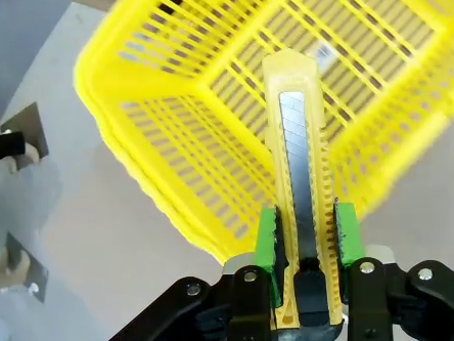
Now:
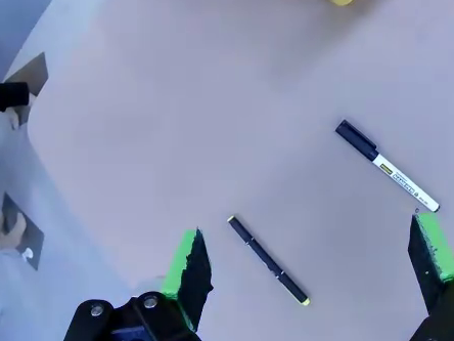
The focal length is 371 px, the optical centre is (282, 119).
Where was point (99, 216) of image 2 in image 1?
[113, 319]
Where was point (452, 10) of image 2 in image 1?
[389, 190]
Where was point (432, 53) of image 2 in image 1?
[369, 226]
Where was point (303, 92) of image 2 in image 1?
hidden
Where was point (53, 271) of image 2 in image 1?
[59, 305]
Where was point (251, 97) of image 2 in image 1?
hidden
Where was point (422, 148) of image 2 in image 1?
hidden
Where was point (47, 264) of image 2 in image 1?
[53, 298]
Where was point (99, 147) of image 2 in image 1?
[107, 272]
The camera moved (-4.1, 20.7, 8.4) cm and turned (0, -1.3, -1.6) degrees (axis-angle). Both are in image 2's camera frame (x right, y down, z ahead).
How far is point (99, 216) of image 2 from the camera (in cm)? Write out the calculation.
Match in image 1: (113, 319)
Lens distortion: too large to triangulate
Depth by eye: about 46.1 cm
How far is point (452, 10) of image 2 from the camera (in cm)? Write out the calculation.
Match in image 1: (389, 190)
Lens distortion: too large to triangulate
Depth by eye: about 35.6 cm
